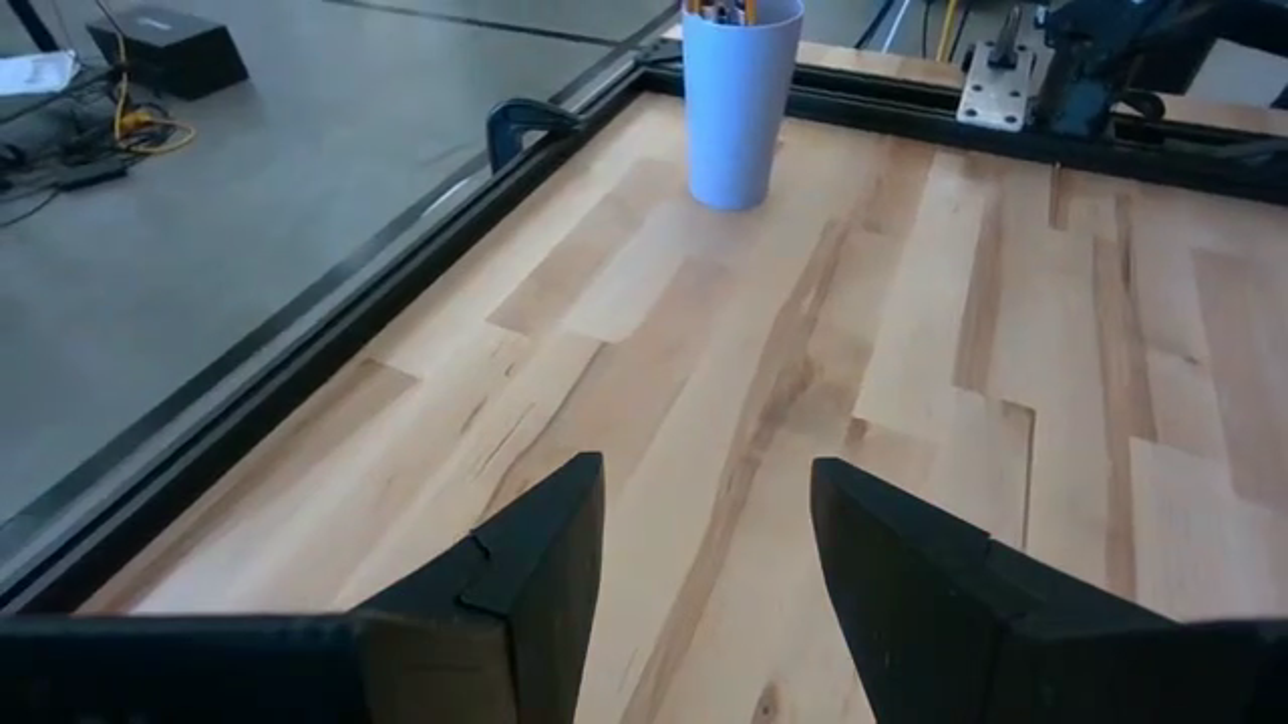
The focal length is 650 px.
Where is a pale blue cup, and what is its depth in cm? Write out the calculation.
Position in the image: (739, 59)
Endpoints: (687, 105), (783, 105)
Size in the image = 783 - 687 = 96 px
Actual size ~ 6.3 cm
Distance from the camera = focal length * actual size / size in the image = 650 * 6.3 / 96 = 42.7 cm
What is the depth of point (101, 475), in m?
1.352
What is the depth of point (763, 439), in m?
0.330
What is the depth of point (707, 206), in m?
0.480
